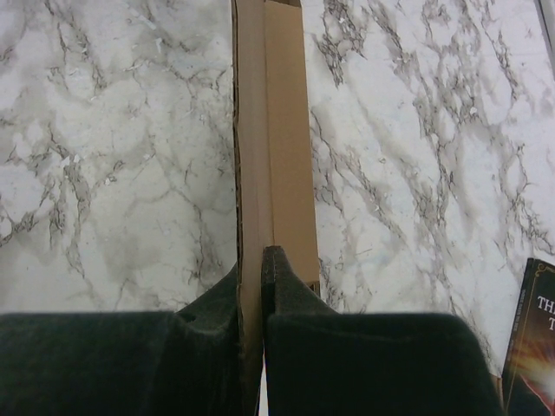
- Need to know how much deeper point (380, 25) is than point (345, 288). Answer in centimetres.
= 5.9
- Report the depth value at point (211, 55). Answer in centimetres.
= 38.5
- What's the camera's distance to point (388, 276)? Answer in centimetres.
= 38.5
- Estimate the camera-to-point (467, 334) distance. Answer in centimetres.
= 3.4
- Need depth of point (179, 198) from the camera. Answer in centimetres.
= 35.6
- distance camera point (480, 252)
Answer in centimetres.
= 41.1
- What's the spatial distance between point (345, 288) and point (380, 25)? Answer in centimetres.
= 33.2
